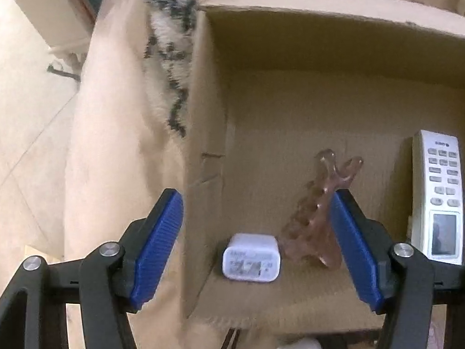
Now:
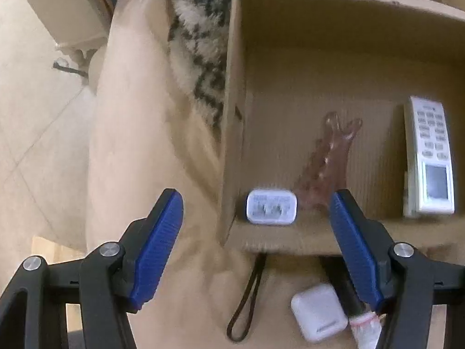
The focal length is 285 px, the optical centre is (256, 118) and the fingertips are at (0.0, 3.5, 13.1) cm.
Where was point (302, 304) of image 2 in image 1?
out of view
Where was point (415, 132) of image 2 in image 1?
[425, 173]
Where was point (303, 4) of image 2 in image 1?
[291, 23]
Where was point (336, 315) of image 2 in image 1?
out of view
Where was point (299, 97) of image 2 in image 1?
[289, 130]
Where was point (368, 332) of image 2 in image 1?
out of view
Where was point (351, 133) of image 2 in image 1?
[349, 175]
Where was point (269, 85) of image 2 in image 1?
[254, 115]
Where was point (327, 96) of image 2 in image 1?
[322, 129]
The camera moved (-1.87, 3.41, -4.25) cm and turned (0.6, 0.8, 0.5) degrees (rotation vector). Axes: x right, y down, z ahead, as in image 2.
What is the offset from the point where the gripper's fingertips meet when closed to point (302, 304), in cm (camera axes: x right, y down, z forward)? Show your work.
In image 1: out of view, so can't triangulate
Estimated depth ≈ 20.9 cm
Right of the camera ≈ 4.1 cm
Down from the camera ≈ 16.4 cm
Offset = (right, down, depth) - fingertips = (4.1, 16.4, 20.9) - (0.0, 3.5, 13.1) = (4.1, 12.9, 7.8) cm
Between the fingers? no
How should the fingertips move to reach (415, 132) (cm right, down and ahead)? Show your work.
In image 1: (425, 173)
Lens distortion: too large to triangulate
Estimated depth ≈ 24.5 cm
Right of the camera ≈ 15.5 cm
Down from the camera ≈ 1.3 cm
Offset = (right, down, depth) - fingertips = (15.5, 1.3, 24.5) - (0.0, 3.5, 13.1) = (15.5, -2.2, 11.4) cm
Between the fingers? no
